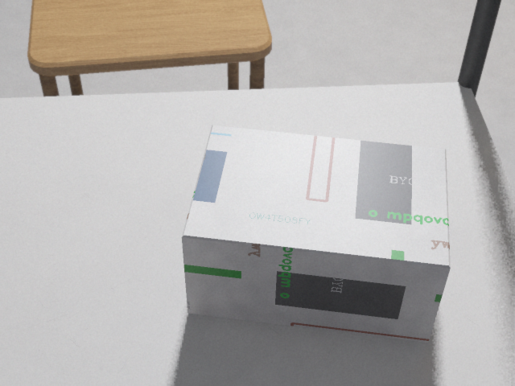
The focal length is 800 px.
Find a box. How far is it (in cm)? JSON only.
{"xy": [319, 233], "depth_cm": 36.4}
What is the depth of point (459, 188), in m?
0.469
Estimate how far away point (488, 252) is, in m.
0.435
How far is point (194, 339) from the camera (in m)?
0.394
